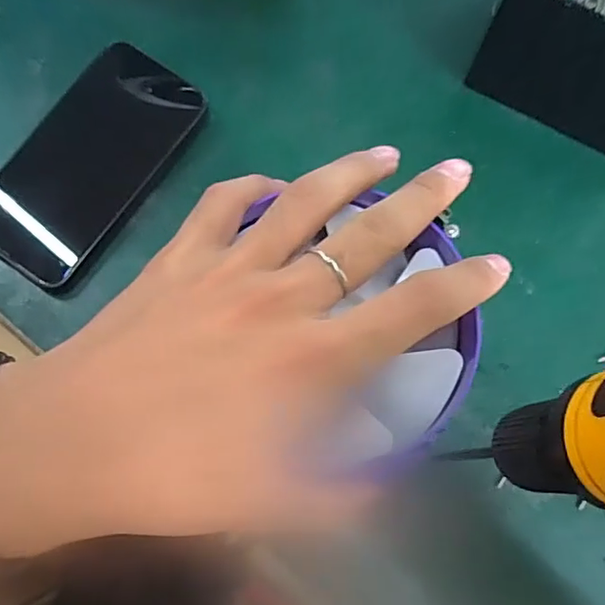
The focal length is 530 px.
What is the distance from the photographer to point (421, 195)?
20.3 centimetres

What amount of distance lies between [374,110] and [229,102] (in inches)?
3.60

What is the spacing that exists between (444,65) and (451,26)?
23mm

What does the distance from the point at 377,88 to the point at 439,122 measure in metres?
0.044

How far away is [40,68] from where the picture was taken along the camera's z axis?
1.116 ft

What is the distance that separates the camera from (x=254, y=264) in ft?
0.584

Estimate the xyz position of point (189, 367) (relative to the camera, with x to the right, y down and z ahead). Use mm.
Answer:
(-33, 20, 152)

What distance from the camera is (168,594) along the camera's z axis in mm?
580

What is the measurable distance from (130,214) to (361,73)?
0.171 metres

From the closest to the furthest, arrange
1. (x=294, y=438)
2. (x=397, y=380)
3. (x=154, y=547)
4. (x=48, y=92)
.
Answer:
1. (x=294, y=438)
2. (x=397, y=380)
3. (x=48, y=92)
4. (x=154, y=547)

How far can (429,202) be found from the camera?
0.665 ft

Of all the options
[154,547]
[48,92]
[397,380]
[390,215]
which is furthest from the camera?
[154,547]

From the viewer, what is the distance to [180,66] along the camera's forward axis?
347mm

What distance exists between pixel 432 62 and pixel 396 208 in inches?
8.03

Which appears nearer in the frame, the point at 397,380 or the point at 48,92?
the point at 397,380

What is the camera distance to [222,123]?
13.54 inches

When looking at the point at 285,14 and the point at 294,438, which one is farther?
the point at 285,14

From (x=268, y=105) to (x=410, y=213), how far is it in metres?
0.190

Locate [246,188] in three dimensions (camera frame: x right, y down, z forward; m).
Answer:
(-0.022, -0.042, 0.207)

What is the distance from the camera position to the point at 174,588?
58.7 cm

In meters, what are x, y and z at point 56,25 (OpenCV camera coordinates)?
(-0.154, -0.169, 0.347)

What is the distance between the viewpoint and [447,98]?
35.8 centimetres

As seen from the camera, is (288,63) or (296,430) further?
(288,63)
